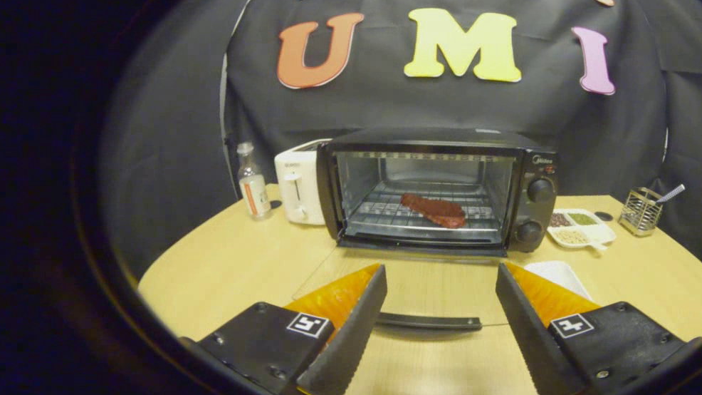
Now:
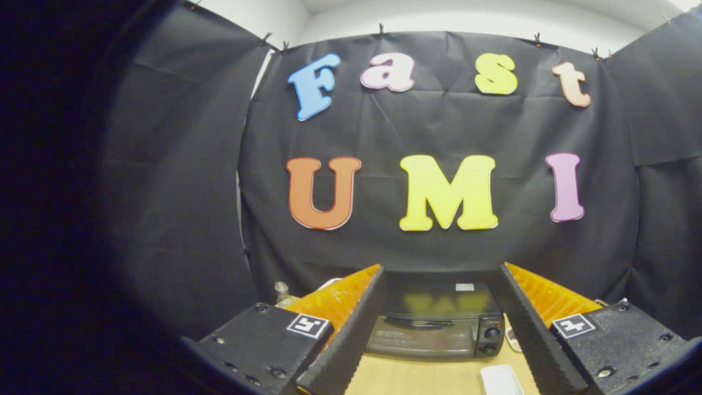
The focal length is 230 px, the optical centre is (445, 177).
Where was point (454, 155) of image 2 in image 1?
[471, 11]
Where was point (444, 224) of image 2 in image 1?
[458, 71]
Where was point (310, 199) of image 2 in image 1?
[302, 58]
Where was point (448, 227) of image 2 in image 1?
[462, 74]
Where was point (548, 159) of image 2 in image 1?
[575, 29]
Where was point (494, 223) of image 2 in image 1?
[517, 77]
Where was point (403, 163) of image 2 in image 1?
[412, 14]
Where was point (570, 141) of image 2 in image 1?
[596, 25]
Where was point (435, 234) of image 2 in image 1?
[446, 82]
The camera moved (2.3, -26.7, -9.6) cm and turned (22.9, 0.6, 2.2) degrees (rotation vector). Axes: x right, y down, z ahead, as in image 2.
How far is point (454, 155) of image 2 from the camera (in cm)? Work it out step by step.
In image 1: (471, 11)
Lens distortion: too large to triangulate
Estimated depth ≈ 82.8 cm
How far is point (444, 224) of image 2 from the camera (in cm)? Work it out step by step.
In image 1: (458, 71)
Lens distortion: too large to triangulate
Estimated depth ≈ 77.1 cm
